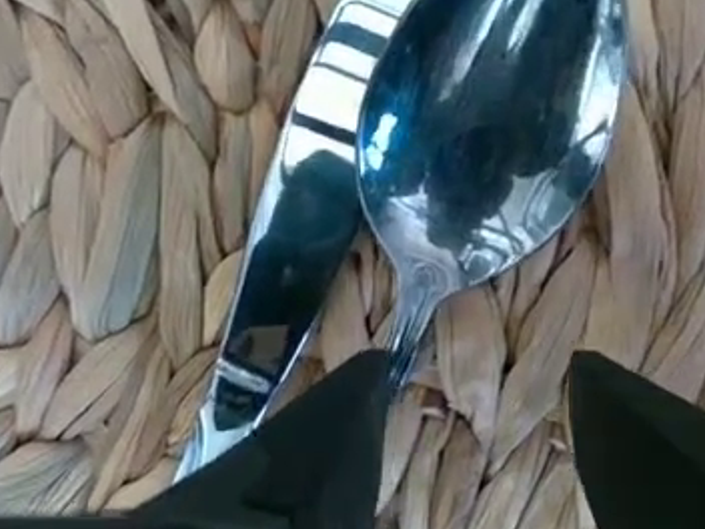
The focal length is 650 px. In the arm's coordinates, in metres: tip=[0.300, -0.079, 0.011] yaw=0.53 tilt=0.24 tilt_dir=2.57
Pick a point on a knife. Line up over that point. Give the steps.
Knife: at (295, 209)
Where the gripper would land: (487, 360)
Offset right in the picture ≈ -0.035 m
Offset up in the picture ≈ 0.027 m
Picture right, in the arm's axes = (cos(yaw), sin(yaw)) = (cos(0.53), sin(0.53)) = (0.863, 0.506)
Picture up, in the arm's axes = (-sin(yaw), cos(yaw)) = (-0.506, 0.863)
Move = offset right · picture right + offset up · picture up = -0.035 · (0.863, 0.506) + 0.027 · (-0.506, 0.863) = (-0.044, 0.006) m
New position = tip + move = (0.300, -0.079) + (-0.044, 0.006) = (0.256, -0.073) m
Length of the move = √((-0.044)² + 0.006²) = 0.044 m
Already lined up (within 0.02 m)? 0.044 ≥ 0.02, so no
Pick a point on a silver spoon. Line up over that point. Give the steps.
Silver spoon: at (489, 91)
Where the gripper would land: (487, 360)
Offset right in the picture ≈ 0.000 m
Offset up in the picture ≈ 0.048 m
Picture right, in the arm's axes = (cos(yaw), sin(yaw)) = (cos(0.53), sin(0.53)) = (0.863, 0.506)
Picture up, in the arm's axes = (-sin(yaw), cos(yaw)) = (-0.506, 0.863)
Move = offset right · picture right + offset up · picture up = 0.000 · (0.863, 0.506) + 0.048 · (-0.506, 0.863) = (-0.024, 0.041) m
New position = tip + move = (0.300, -0.079) + (-0.024, 0.041) = (0.276, -0.038) m
Length of the move = √((-0.024)² + 0.041²) = 0.048 m
Already lined up (within 0.02 m)? 0.048 ≥ 0.02, so no
